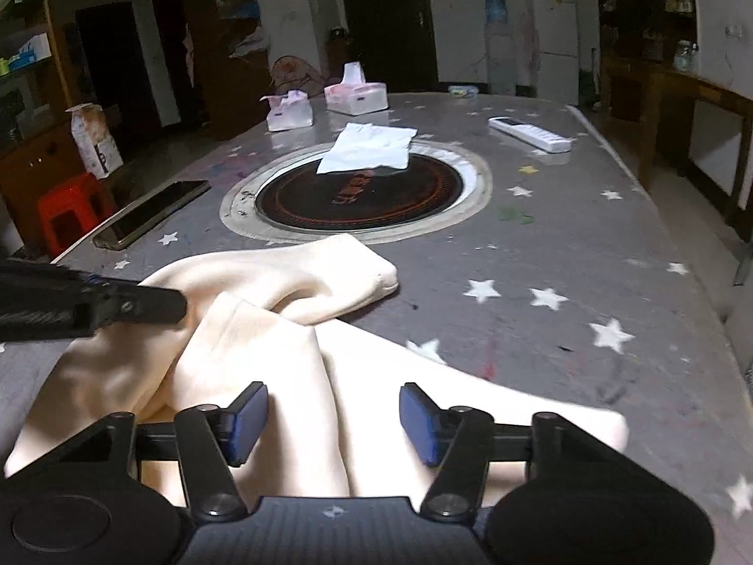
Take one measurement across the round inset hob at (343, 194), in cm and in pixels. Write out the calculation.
Real size ≈ 23.6 cm
Opposite edges: (255, 200), (463, 187)
Size in the image = √((463 − 255)² + (200 − 187)²) = 208 px
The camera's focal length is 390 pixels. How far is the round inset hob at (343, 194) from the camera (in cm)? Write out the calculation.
Distance from the camera = focal length × real size / size in the image = 390 × 23.6 / 208 = 44.2 cm
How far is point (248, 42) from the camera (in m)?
3.385
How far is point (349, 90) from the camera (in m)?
0.705
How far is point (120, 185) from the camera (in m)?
2.006
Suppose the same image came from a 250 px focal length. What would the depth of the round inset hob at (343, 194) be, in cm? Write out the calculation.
Distance from the camera = focal length × real size / size in the image = 250 × 23.6 / 208 = 28.4 cm
